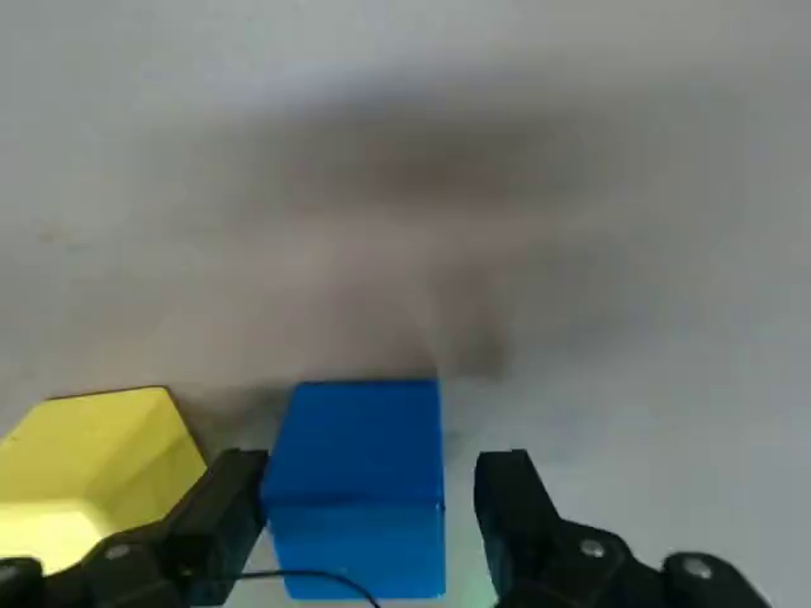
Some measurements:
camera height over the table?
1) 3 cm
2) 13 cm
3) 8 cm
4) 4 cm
2)

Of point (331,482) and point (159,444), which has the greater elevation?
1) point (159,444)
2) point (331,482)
2)

